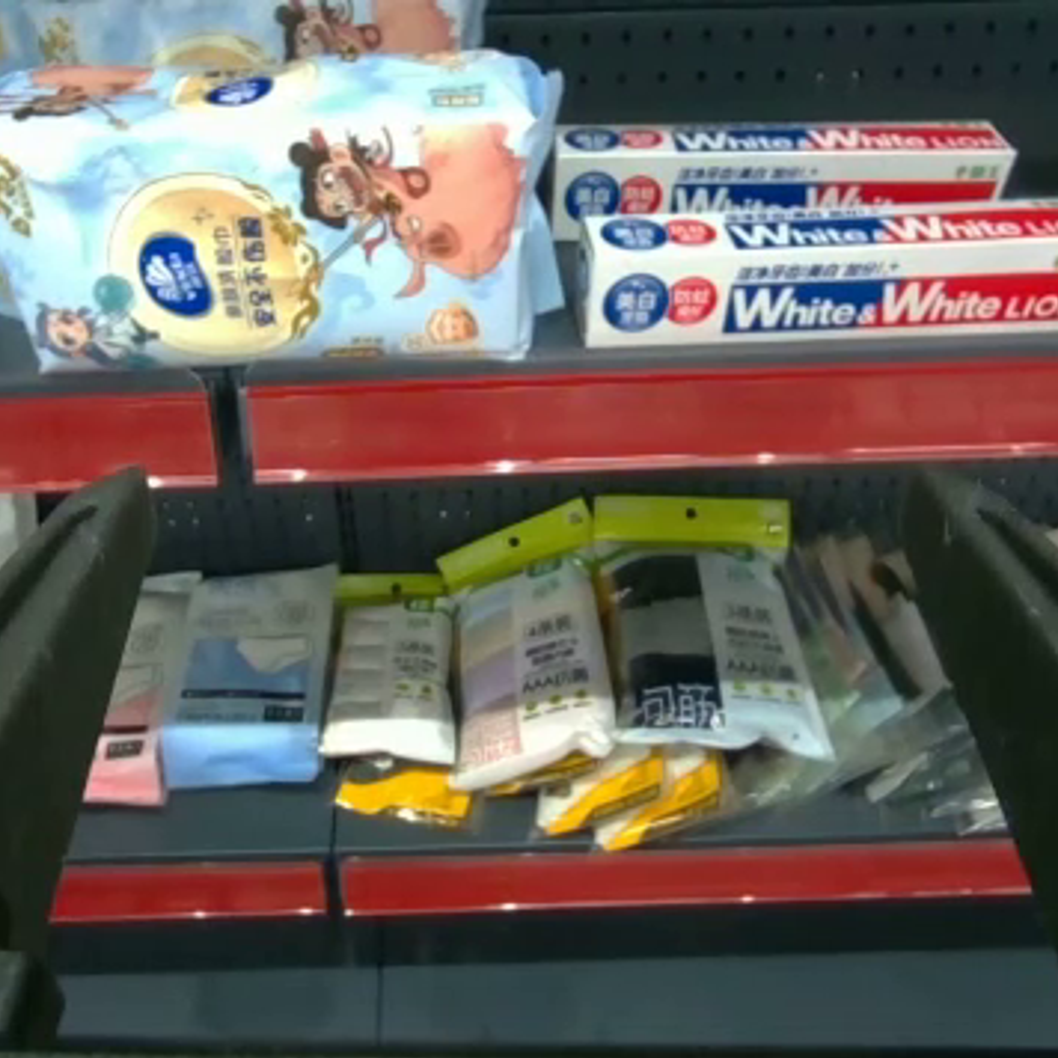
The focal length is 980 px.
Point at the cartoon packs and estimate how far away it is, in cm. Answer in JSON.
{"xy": [242, 194], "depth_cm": 35.3}
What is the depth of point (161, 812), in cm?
74.2
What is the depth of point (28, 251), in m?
0.369
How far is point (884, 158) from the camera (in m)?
0.453
